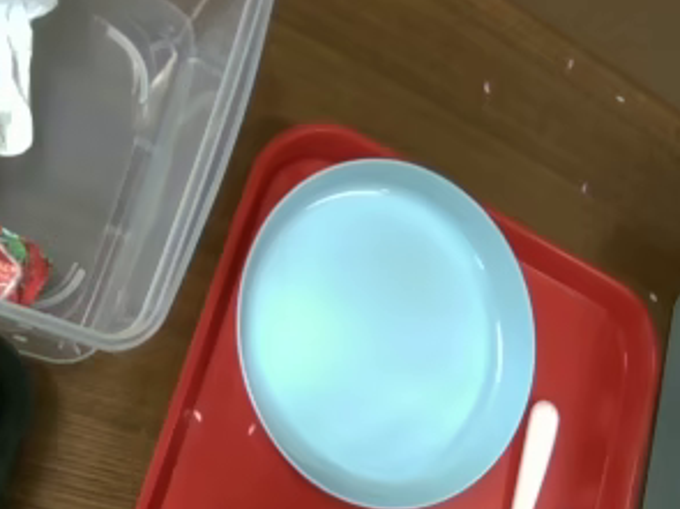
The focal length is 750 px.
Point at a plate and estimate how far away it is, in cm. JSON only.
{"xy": [383, 298], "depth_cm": 41.0}
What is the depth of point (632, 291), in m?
0.50
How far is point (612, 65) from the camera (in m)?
0.51
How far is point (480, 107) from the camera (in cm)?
45.7
